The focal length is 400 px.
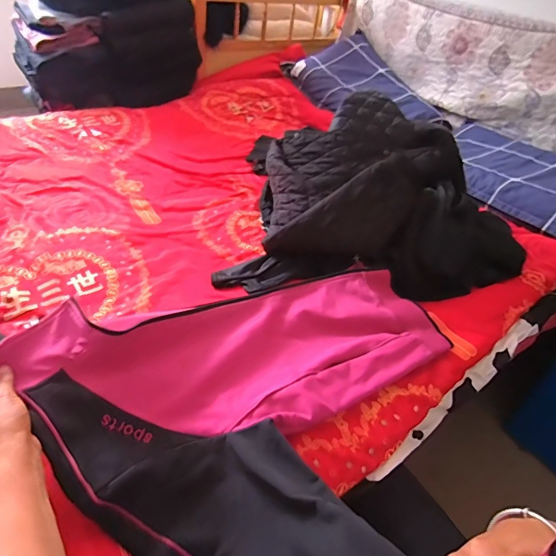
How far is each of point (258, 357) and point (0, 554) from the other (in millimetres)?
366

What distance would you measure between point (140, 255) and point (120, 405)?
0.43m

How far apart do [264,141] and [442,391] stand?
3.166ft

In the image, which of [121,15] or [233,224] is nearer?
[233,224]

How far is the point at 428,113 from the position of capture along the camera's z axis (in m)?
1.40

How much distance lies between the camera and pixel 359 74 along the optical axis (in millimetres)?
1502

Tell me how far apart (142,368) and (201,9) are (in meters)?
1.27

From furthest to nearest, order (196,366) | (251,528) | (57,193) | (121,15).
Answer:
1. (121,15)
2. (57,193)
3. (196,366)
4. (251,528)

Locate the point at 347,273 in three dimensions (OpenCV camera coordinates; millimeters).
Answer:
(127, -9, 743)

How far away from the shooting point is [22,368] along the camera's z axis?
18.39 inches

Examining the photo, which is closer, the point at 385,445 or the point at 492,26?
the point at 385,445

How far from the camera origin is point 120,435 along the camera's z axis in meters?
0.47

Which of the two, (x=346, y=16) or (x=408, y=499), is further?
(x=346, y=16)

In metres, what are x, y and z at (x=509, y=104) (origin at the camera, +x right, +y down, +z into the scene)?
(0.716, -0.537, 1.250)

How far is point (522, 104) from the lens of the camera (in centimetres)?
122.3

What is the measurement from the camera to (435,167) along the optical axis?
0.86 m

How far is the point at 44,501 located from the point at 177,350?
0.758 feet

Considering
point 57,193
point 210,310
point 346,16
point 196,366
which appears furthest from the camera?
point 346,16

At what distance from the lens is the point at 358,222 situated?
759 millimetres

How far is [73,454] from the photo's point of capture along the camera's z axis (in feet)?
1.44

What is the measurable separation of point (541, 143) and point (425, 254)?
782 mm

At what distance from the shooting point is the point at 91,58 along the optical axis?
1.23 meters

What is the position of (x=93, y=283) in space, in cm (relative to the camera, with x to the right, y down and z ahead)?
(-36.2, 1.1, 79.1)
